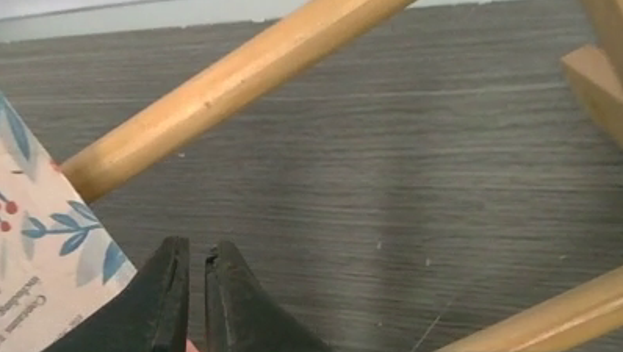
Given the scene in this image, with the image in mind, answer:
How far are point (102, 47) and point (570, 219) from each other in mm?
256

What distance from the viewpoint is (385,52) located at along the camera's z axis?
0.308m

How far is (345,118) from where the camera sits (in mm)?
307

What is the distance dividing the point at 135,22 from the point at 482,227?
21.9 centimetres

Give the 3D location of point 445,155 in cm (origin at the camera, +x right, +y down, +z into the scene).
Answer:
(5.3, -0.8, 28.6)

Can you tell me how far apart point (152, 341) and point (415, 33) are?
0.243 meters

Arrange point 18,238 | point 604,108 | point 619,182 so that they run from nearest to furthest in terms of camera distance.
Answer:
point 18,238, point 604,108, point 619,182

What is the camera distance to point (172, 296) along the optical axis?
0.351 feet

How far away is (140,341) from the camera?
0.086 metres

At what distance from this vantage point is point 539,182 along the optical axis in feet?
0.888

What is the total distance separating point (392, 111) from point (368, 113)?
0.010 meters

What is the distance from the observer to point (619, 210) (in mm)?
258

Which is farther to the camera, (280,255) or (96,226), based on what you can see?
(280,255)

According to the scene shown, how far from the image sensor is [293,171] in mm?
309

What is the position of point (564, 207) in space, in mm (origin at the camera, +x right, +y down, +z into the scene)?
(91, 11, 265)

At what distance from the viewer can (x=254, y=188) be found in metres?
0.314

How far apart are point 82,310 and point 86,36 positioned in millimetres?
252

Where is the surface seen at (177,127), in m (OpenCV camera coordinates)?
(-0.036, -0.013, 0.180)

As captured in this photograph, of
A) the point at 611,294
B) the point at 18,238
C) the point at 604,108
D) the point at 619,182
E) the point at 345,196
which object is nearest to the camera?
the point at 18,238

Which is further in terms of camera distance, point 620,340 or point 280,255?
point 280,255

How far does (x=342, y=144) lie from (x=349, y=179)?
0.64 inches

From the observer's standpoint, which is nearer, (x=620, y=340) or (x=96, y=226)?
(x=96, y=226)

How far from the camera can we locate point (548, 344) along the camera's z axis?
214 millimetres
